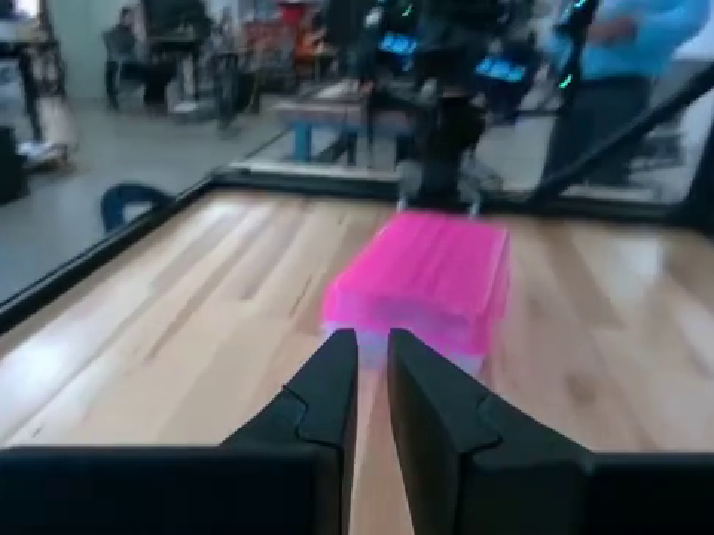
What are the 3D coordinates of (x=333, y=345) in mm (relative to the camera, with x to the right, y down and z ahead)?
(-5, 16, 96)

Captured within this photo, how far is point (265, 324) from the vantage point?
0.430m

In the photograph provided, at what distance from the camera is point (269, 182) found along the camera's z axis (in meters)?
0.785

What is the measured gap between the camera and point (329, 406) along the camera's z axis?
0.228 ft

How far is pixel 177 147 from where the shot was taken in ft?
13.422

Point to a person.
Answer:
(621, 60)

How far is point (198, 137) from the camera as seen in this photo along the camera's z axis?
4259 mm

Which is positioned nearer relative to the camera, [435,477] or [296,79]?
[435,477]

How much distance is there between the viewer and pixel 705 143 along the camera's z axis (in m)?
0.671

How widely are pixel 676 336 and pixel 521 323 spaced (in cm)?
13.7

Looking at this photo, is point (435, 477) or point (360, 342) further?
point (360, 342)

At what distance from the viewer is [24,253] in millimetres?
2535

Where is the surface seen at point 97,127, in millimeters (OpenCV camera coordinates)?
(-2532, -1369, 4549)

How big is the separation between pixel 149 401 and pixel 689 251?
65.6 centimetres

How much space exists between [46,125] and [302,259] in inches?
167.29

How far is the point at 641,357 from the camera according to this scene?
1.354 feet

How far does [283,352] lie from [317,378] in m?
0.324

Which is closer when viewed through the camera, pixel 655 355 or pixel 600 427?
pixel 600 427
